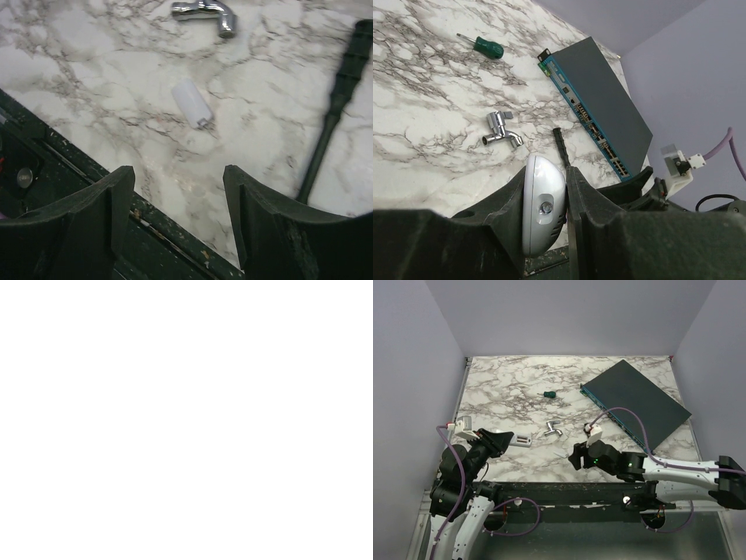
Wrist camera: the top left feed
Fingertips: closer than 8 inches to the small white cylinder at pixel (191, 104)? (yes/no)
yes

Along the direction of approach, how far does the thin black stick at pixel (338, 105) lie ahead of the tips? No need to be exact.
3 inches

Exercise: find the lateral displacement from the fingertips to the thin black stick at pixel (338, 105). No need to be exact.
right 6 inches

